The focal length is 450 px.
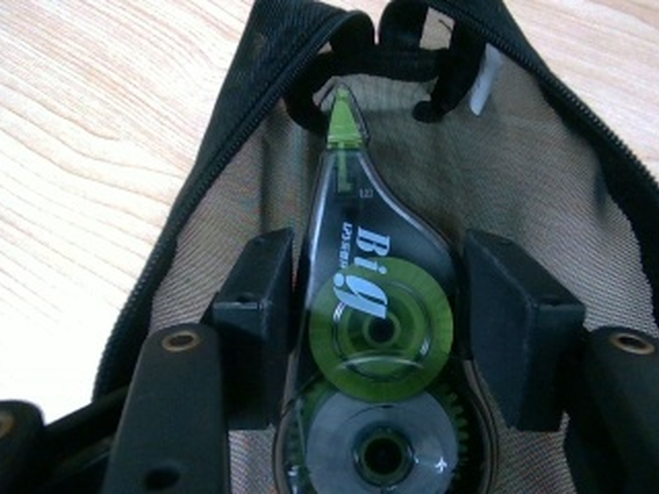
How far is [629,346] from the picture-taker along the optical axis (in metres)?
0.068

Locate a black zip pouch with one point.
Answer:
(206, 194)

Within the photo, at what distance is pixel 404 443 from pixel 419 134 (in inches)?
4.58

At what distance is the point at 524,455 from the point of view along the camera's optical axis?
0.121 metres

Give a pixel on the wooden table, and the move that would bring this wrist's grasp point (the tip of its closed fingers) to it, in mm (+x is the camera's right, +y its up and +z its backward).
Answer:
(21, 155), offset (-139, 45, -75)

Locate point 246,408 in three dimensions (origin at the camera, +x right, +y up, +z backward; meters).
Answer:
(-0.015, -0.028, -0.078)

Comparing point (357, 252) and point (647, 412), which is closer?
point (647, 412)

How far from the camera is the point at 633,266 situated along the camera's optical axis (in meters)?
0.148

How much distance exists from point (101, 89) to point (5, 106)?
45 mm

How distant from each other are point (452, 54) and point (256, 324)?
10.6cm

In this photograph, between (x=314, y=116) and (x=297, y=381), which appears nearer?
(x=297, y=381)

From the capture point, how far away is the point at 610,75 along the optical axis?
169 millimetres

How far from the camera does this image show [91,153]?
0.603ft

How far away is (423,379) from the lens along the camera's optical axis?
9.3cm

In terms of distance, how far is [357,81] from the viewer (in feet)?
0.584

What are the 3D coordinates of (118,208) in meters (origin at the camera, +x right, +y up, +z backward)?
(-0.082, 0.015, -0.175)

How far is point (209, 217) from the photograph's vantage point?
6.66 inches

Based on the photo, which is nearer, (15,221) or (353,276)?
(353,276)

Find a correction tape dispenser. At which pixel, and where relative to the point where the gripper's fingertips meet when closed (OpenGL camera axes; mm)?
(375, 309), offset (0, -7, 16)

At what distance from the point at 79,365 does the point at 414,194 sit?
0.135m
